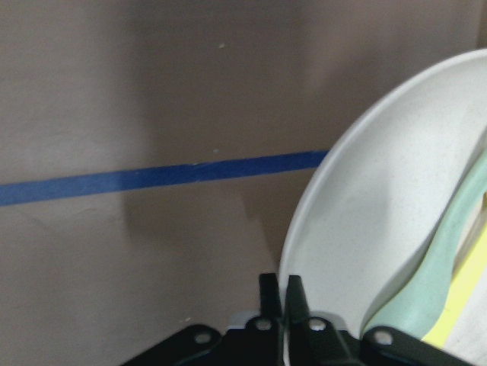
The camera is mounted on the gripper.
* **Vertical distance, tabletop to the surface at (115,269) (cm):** 0.0
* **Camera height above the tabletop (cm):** 19.9
